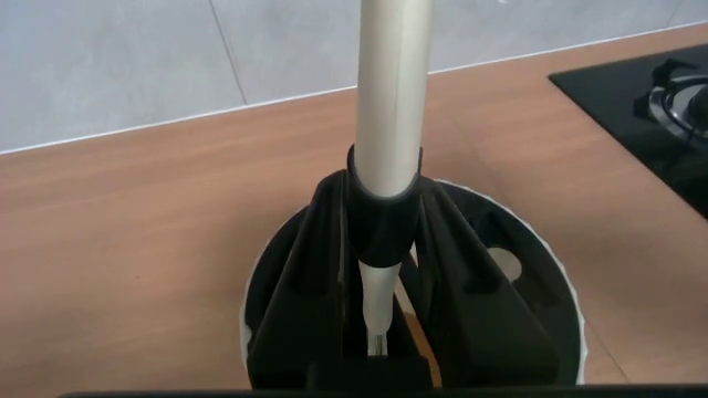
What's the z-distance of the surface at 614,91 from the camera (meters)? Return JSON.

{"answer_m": 0.57}

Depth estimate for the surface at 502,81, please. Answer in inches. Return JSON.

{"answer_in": 24}

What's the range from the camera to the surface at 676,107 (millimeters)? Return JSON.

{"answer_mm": 524}

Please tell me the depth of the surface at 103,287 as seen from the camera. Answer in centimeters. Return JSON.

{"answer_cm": 37}

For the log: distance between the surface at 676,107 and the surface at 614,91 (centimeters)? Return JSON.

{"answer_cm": 8}

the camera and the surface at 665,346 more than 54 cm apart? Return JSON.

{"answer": false}

